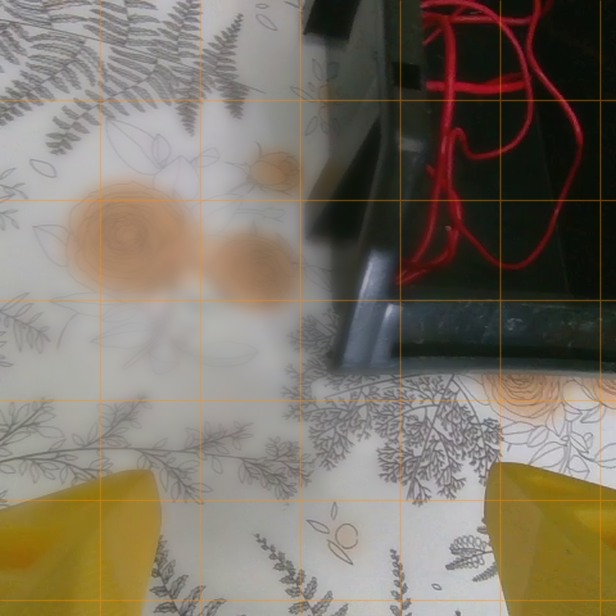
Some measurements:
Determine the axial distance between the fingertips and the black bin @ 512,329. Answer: Roughly 2.3 inches.
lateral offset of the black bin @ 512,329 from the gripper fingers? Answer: 2.2 inches to the right.
